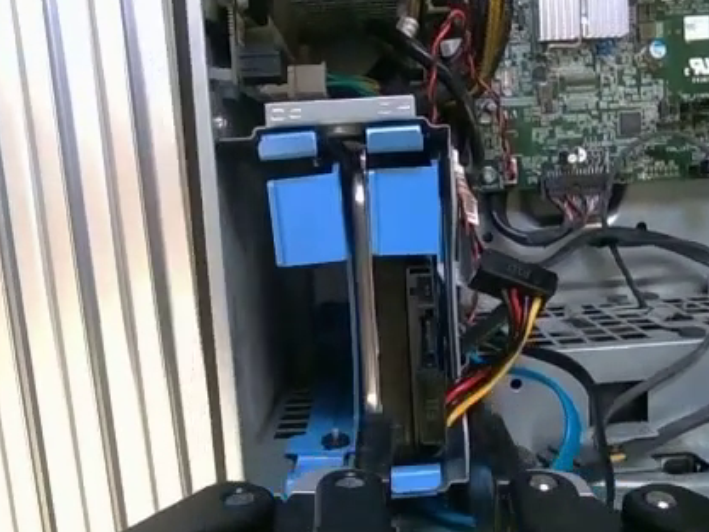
1. Estimate the distance between the camera and the bare blue carrier at (x=305, y=215). Round it. Reply in plain English.
Maybe 20 cm.
2. How far do you reckon the spot at (x=218, y=67) is from the spot at (x=33, y=260)? Round it. Reply in plain English.
22 cm or so.
3. the depth at the spot at (x=689, y=215)? Round it. Reply in plain English.
Approximately 34 cm.
4. Where along the depth axis is the disk at (x=402, y=291), counting from the camera? Round it. Reply in plain English.
Somewhere near 21 cm.
5. is the spot at (x=534, y=446) closer than 60 cm to the camera
Reply YES or NO.
YES
6. distance from camera to the spot at (x=289, y=179)? Round it. Reply in plain English.
20 cm.
